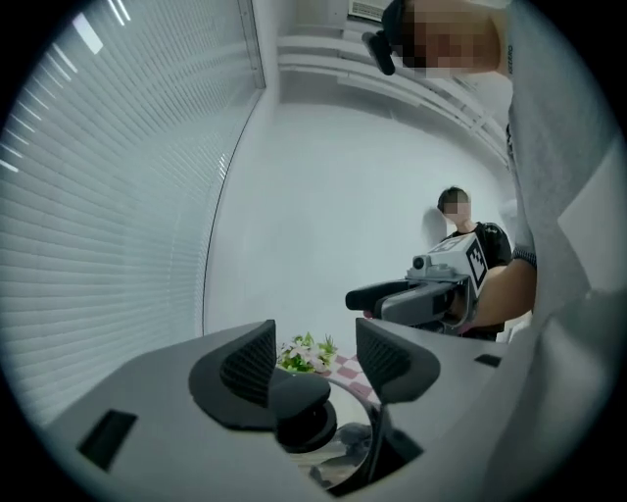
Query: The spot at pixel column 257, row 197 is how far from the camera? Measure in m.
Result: 0.849 meters.
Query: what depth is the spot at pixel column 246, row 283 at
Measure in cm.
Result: 78.9 centimeters.
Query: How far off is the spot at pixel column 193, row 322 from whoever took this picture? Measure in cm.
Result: 43.7 centimeters.
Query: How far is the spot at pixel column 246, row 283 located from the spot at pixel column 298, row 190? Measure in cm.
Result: 63.6 centimeters.
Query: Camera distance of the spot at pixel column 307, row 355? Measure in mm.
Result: 406 millimeters.
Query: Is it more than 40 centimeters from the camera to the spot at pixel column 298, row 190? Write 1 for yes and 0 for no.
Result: 1
